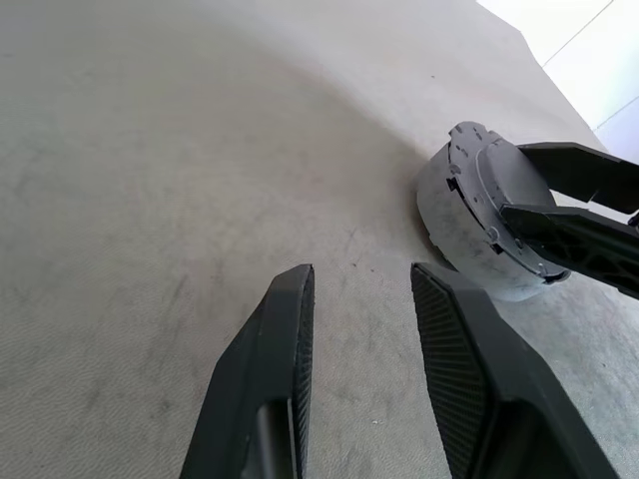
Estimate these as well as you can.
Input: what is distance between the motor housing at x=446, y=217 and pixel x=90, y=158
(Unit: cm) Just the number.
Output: 14.6
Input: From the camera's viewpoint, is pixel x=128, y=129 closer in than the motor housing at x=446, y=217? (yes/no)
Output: Yes.
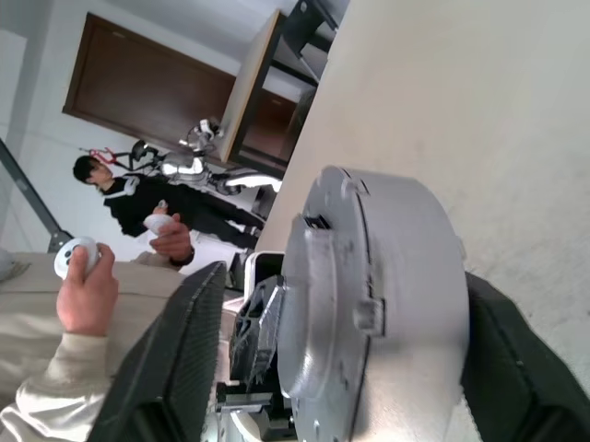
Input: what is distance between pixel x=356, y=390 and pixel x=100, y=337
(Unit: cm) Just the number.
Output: 47.6
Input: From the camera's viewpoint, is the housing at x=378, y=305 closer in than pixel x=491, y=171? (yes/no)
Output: Yes.
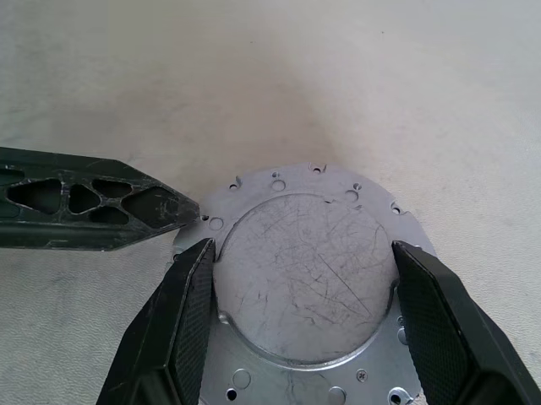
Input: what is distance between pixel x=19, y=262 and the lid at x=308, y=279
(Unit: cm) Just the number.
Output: 10.0
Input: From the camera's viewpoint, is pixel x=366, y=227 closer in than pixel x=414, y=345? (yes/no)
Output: No.
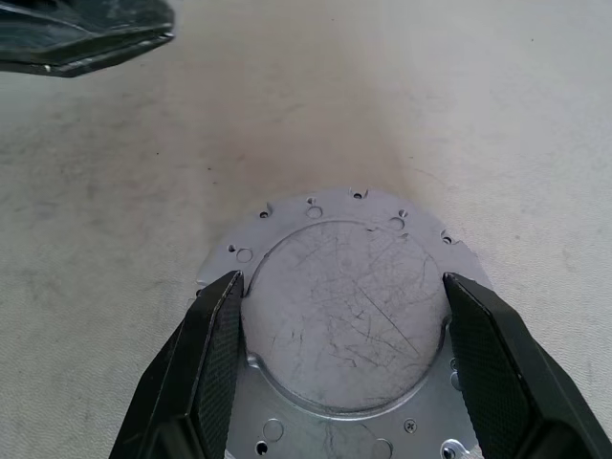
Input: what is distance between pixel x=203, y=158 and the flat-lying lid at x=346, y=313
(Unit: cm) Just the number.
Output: 9.0
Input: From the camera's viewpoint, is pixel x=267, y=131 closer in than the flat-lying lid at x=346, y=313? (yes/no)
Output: No.
